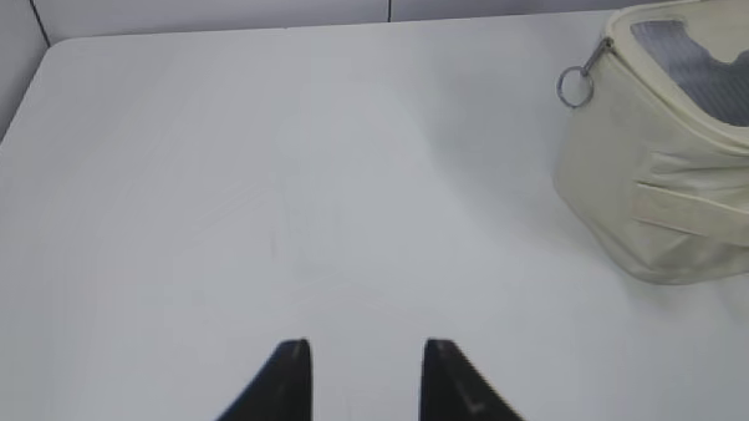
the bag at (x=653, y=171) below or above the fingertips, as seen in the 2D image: above
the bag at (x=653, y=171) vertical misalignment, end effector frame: down by 4.3 cm
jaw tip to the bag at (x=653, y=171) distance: 34.3 cm
